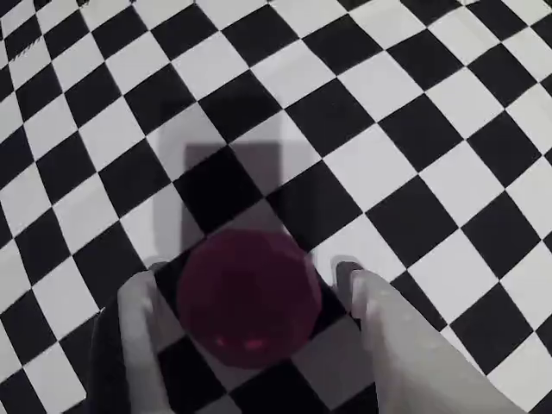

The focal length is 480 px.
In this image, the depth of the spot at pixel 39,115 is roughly 15 cm.
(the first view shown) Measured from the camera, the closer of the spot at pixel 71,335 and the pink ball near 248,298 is the pink ball near 248,298.
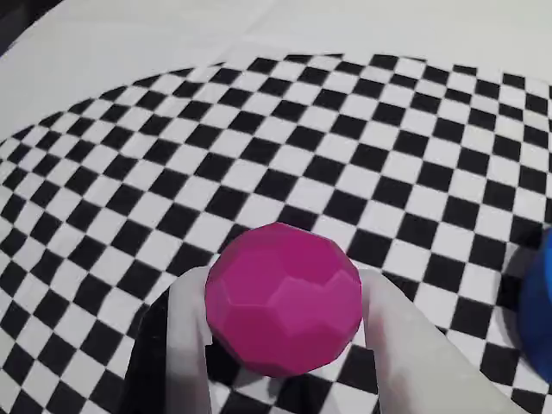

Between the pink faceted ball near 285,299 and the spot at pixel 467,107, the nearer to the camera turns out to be the pink faceted ball near 285,299.
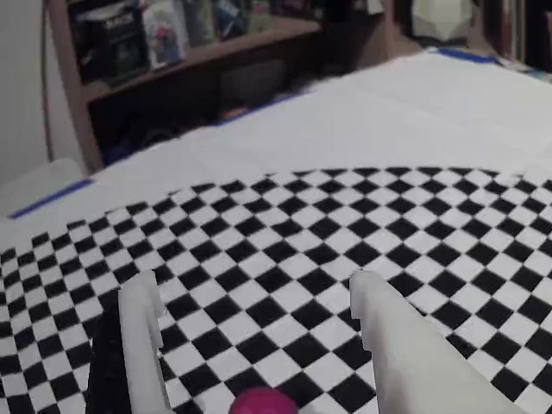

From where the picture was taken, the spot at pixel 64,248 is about 36 cm away.
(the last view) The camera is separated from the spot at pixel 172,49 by 90 cm.
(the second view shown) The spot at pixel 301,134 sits 29 cm from the camera.
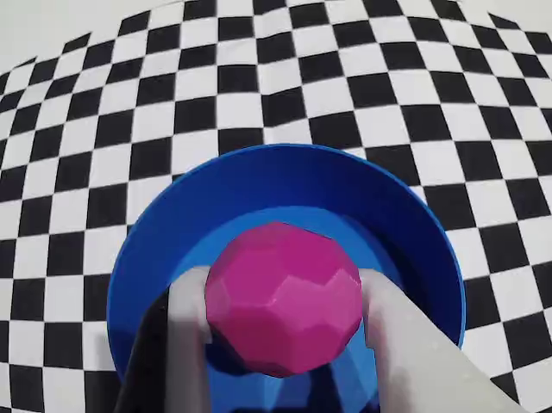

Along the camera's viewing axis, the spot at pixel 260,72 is 22 cm out.
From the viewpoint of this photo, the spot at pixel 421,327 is 9 cm away.
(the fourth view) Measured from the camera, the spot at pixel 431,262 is 14 cm away.
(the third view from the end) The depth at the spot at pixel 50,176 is 28 cm.
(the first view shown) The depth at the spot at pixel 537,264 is 13 cm.
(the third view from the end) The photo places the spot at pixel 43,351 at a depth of 20 cm.
